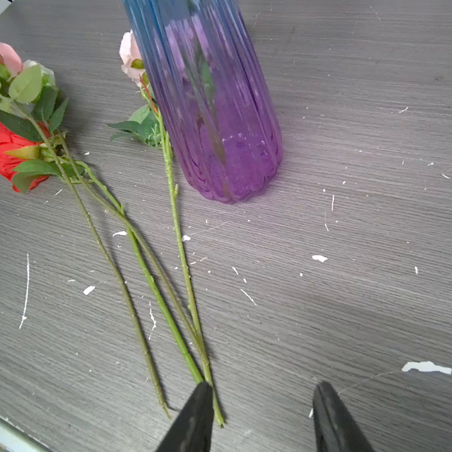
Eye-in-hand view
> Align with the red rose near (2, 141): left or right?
The answer is left.
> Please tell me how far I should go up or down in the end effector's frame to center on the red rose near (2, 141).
It's 3.5 cm up in the gripper's frame.
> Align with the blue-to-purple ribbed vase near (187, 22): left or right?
The answer is left.
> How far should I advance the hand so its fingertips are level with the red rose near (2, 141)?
27.0 cm.
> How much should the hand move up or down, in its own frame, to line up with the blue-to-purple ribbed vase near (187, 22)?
It's 12.1 cm up in the gripper's frame.
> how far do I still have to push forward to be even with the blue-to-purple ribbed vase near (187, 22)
15.0 cm or so.
